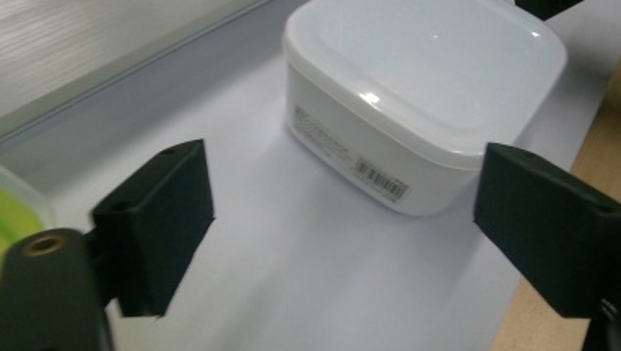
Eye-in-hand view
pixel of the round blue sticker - Round blue sticker not found
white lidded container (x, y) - x=418, y=80
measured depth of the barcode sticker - 6.7 inches
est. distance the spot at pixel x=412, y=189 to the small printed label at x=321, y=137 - 2.1 inches
